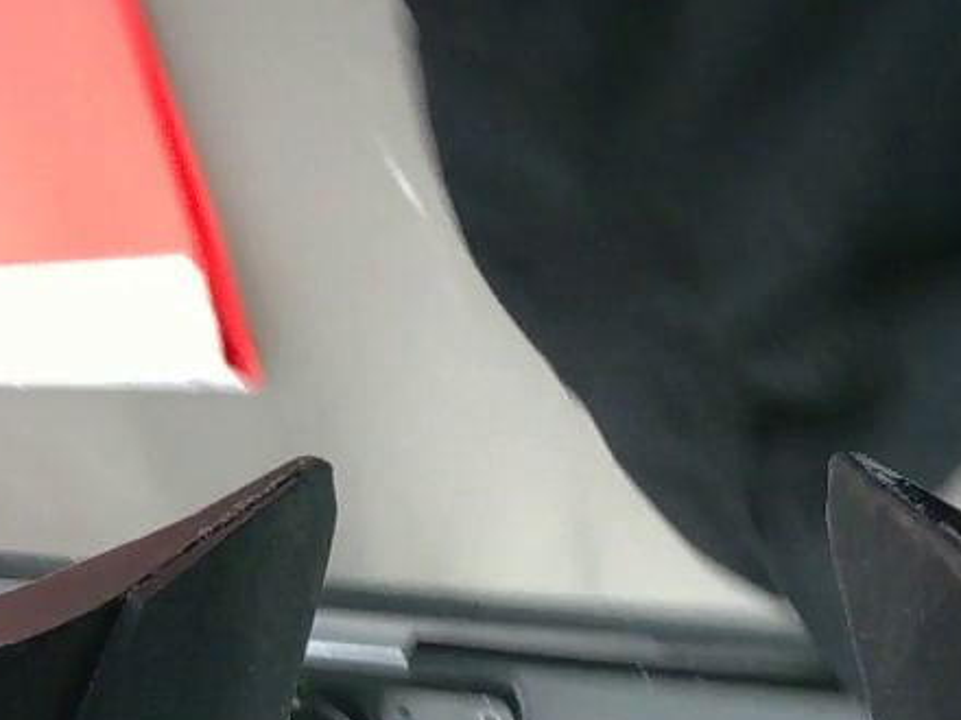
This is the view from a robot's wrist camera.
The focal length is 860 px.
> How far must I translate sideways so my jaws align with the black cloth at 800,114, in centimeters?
Right: 5.5 cm.
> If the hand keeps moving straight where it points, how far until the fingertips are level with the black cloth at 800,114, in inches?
4.0 in.
